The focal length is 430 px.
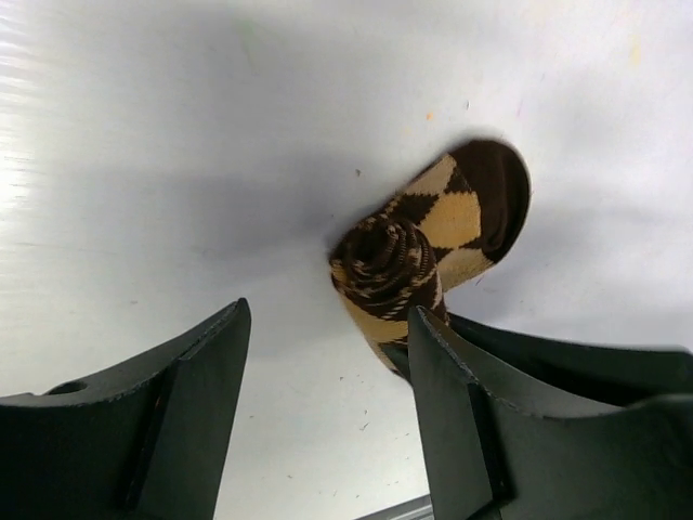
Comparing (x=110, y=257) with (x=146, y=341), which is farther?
(x=146, y=341)

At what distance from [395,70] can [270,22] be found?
2.25 inches

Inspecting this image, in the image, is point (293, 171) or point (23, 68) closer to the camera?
point (23, 68)

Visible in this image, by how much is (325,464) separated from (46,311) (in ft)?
0.67

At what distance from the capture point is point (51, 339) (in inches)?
6.55

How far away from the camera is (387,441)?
311 mm

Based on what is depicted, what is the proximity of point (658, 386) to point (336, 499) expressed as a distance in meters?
0.24

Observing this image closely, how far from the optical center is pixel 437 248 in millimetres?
217

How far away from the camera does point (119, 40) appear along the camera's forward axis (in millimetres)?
132

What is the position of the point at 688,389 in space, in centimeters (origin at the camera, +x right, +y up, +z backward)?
(12.6, -4.6, -15.3)

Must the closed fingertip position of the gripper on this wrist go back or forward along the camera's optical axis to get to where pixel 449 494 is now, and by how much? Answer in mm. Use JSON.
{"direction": "back", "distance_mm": 57}

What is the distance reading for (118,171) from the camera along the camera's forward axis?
15.0 centimetres

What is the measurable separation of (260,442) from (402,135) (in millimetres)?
190

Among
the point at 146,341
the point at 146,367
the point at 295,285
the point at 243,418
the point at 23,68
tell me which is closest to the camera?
the point at 146,367

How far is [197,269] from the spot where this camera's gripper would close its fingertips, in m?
0.07

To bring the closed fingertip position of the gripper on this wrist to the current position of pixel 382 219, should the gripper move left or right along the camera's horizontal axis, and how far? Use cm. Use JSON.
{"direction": "right", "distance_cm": 2.4}

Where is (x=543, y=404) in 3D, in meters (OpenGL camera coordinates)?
(0.032, -0.023, -0.068)

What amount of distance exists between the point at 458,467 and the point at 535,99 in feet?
0.66

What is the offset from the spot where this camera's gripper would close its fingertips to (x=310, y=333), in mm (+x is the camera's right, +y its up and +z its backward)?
(-13, -20, -78)

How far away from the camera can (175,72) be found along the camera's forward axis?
0.14m

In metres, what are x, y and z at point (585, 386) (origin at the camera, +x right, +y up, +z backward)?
(0.100, -0.051, -0.174)

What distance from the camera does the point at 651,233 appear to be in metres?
0.35

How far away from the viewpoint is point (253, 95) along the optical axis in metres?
0.16

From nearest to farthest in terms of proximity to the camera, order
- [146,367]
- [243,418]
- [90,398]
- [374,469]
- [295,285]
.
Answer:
[90,398], [146,367], [295,285], [243,418], [374,469]

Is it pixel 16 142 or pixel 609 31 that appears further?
pixel 609 31

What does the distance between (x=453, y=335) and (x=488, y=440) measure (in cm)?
4.6

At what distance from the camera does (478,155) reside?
0.21 metres
